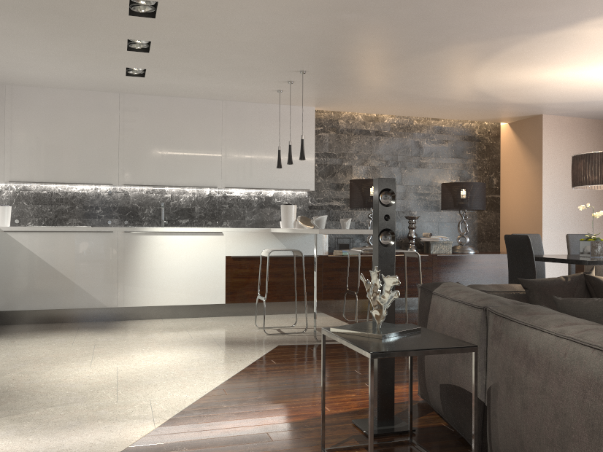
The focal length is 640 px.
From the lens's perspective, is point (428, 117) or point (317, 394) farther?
point (428, 117)

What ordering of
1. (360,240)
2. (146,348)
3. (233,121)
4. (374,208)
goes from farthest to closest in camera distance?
(360,240), (233,121), (146,348), (374,208)

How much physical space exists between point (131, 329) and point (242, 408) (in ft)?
10.2

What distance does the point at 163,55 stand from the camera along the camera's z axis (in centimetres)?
564

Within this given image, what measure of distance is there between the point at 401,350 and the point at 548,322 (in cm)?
55

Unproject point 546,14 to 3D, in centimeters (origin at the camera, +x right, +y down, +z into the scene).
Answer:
(169, -146, 433)

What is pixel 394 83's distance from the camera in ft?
21.4

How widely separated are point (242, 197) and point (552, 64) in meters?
3.97

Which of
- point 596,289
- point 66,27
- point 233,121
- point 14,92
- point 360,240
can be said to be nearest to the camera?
point 596,289

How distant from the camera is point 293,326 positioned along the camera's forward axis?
6514 mm

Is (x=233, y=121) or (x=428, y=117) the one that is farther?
(x=428, y=117)

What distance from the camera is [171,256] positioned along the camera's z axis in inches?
280

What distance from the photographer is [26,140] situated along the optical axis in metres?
7.05

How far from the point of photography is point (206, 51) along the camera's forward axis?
5487 mm

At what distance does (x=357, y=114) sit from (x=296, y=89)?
172 cm

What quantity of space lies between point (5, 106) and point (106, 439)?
5.00m

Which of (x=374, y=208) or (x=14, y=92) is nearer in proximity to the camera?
(x=374, y=208)

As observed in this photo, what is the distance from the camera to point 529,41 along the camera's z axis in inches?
196

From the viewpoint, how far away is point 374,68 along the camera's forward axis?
5948mm

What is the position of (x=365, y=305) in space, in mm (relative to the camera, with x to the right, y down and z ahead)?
(776, 960, 7757)

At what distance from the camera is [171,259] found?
711cm

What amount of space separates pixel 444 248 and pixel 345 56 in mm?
3578

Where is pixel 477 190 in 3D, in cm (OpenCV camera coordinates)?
(230, -46, 823)
